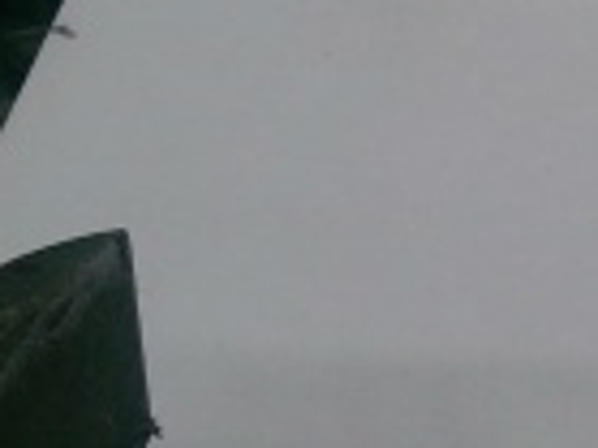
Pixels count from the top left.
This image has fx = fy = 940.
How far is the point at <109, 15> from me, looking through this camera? around 29.5 cm
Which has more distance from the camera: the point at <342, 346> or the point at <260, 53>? the point at <260, 53>
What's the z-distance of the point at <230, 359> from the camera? around 19.5 cm
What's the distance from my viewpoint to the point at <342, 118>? around 25.4 cm
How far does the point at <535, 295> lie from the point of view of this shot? around 20.4 cm
